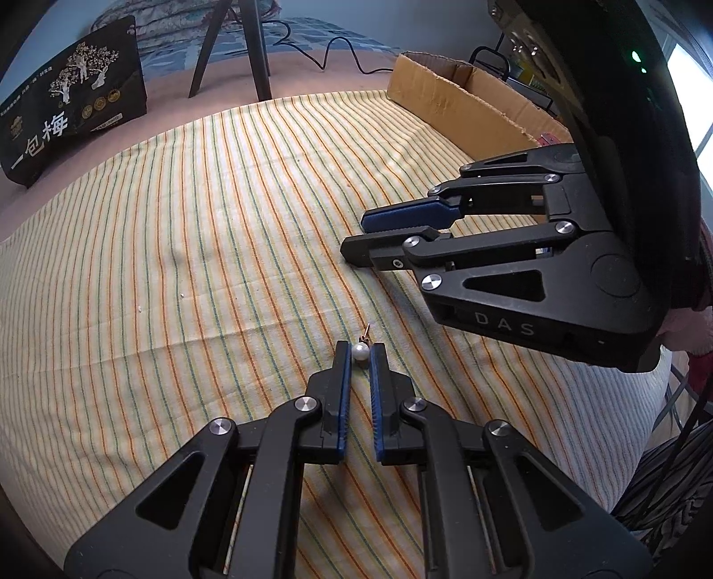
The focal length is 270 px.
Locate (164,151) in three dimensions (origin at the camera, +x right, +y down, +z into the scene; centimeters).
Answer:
(-16.4, -11.0, 17.1)

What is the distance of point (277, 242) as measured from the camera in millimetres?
145

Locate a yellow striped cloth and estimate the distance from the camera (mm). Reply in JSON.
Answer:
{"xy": [187, 250], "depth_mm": 132}

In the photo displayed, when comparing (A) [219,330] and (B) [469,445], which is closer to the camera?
(B) [469,445]

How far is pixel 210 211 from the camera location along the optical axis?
148 millimetres

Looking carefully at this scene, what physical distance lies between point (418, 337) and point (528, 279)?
0.231 ft

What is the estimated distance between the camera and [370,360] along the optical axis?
10.7 centimetres

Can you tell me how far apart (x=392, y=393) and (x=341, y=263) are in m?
0.080

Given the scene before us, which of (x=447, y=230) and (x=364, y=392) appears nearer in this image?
(x=364, y=392)

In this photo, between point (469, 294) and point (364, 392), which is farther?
point (364, 392)

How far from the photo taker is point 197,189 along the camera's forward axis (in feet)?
0.511

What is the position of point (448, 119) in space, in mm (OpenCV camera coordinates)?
(90, -160, 227)

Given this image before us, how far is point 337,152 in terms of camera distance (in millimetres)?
196

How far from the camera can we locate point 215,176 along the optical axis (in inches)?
6.47

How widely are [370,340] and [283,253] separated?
0.064m

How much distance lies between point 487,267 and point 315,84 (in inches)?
13.06

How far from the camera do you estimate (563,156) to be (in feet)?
0.322

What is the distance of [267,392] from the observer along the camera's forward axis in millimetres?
107
